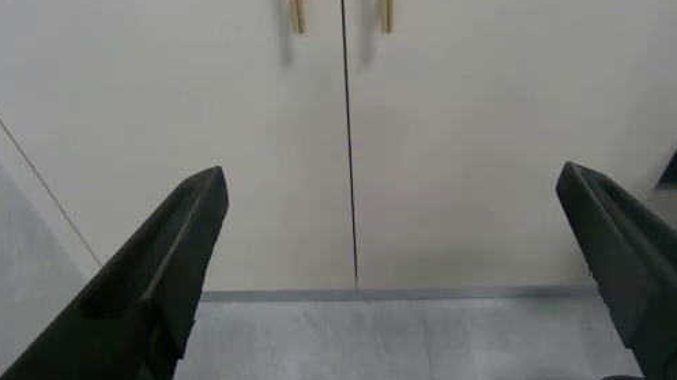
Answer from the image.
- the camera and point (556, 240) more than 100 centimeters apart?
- nope
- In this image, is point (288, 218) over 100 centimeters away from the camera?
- nope
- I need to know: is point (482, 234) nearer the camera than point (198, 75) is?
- nope
